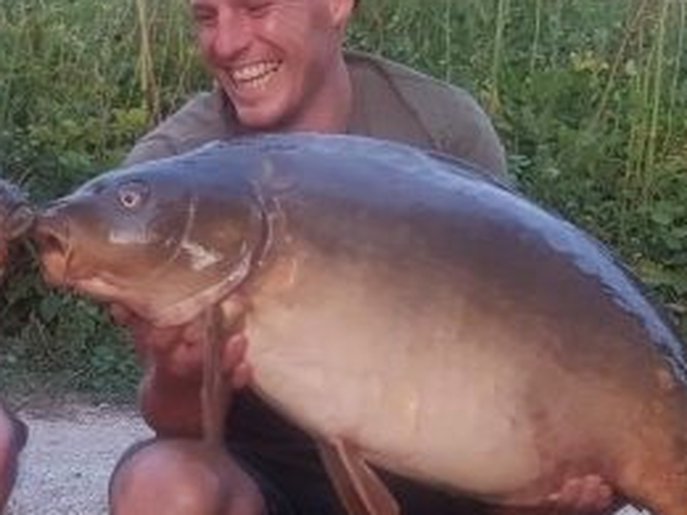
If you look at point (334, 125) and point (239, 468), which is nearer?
point (239, 468)

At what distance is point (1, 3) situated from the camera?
555 cm

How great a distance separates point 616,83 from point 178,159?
13.6ft

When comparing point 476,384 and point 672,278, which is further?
point 672,278

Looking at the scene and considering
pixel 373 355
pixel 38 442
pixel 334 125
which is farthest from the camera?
pixel 38 442

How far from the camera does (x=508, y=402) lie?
1.72 meters

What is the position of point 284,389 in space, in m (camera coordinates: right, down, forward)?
(-0.06, 0.13, 1.73)

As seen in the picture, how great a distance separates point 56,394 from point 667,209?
1.98 m

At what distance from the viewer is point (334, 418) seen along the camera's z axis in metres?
1.72

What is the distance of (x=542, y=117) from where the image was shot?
5604mm

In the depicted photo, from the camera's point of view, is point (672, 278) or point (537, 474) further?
point (672, 278)

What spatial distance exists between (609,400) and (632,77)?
13.3 feet

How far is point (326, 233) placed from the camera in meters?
1.70

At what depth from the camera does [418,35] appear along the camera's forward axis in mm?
5840

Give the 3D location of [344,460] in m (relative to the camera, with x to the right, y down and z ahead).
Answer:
(0.00, 0.20, 1.74)

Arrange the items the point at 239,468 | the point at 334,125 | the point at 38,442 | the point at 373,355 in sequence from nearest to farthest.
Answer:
the point at 373,355, the point at 239,468, the point at 334,125, the point at 38,442

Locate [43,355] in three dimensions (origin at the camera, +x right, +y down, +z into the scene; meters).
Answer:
(-0.82, 0.27, 4.89)

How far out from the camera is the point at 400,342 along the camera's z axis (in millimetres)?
1700

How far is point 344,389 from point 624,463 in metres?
0.28

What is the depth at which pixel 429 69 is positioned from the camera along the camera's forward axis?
18.8 ft

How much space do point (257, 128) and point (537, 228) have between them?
0.77 m

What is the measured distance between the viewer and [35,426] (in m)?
4.31

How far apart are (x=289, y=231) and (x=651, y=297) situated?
394 mm
